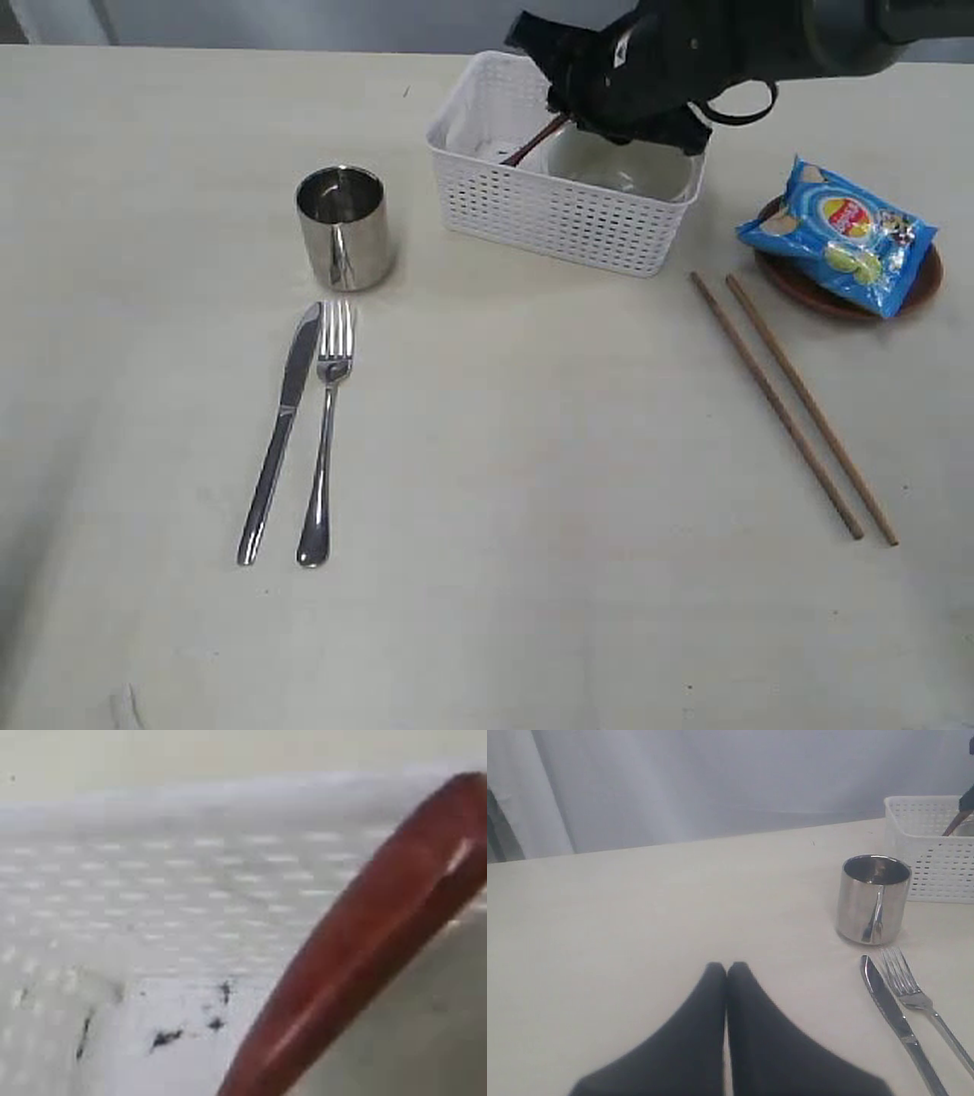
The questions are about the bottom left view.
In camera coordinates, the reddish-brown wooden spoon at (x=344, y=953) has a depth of 12.9 cm.
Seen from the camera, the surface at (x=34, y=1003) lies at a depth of 22.6 cm.
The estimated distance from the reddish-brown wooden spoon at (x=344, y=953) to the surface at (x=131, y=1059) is 12.0 cm.
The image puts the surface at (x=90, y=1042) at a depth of 24.3 cm.
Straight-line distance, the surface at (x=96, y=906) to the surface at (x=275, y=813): 6.5 cm.
